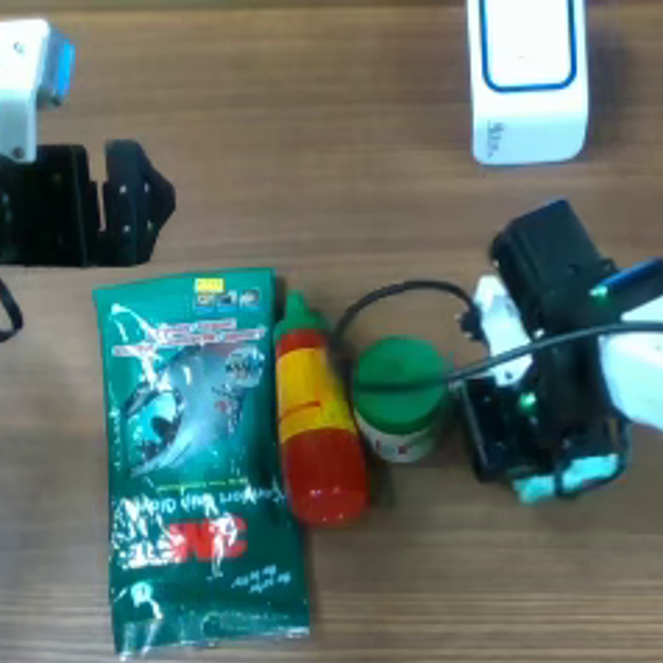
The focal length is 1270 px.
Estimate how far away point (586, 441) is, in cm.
86.1
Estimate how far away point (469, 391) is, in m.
0.84
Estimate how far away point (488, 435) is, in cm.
83.6
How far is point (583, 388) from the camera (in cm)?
71.4
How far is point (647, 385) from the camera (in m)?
0.64
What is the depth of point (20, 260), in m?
0.72
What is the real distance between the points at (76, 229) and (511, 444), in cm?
30.8
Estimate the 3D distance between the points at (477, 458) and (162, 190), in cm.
25.9
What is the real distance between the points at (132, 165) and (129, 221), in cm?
3.1
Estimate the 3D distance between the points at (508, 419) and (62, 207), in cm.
31.0
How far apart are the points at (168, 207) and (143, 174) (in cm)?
6.1
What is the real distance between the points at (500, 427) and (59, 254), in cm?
30.1
